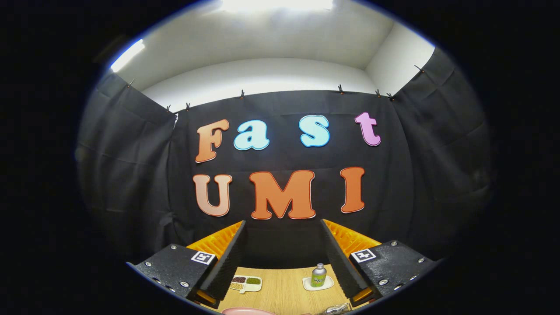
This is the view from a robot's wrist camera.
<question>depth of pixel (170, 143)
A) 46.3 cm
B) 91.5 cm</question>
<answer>B</answer>
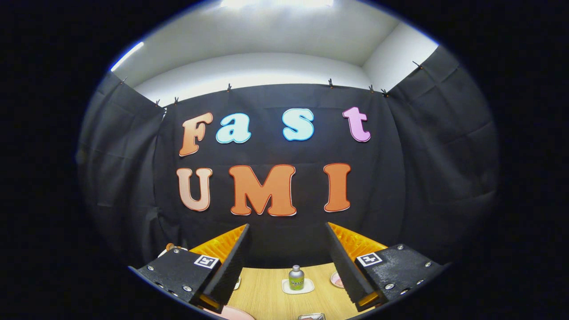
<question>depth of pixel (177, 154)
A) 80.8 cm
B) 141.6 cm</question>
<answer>A</answer>
